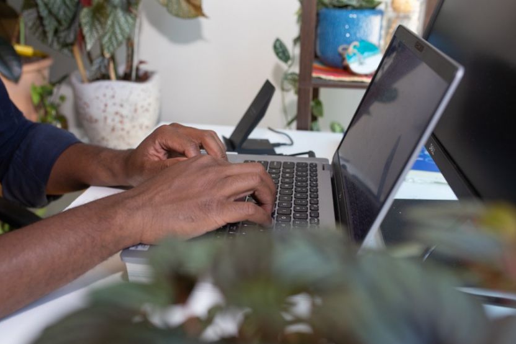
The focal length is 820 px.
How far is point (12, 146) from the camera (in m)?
1.24
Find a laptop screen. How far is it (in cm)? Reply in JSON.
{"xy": [386, 133], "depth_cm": 89.2}
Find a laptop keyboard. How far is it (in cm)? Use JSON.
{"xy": [286, 200], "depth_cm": 100.3}
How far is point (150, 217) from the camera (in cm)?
88.5
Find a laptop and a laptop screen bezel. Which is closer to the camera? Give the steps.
Laptop: at (362, 148), depth ≈ 98.8 cm
Laptop screen bezel: at (443, 72), depth ≈ 76.8 cm
Compare the depths: 76.8 < 98.8
Closer: laptop screen bezel
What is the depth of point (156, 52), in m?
2.03
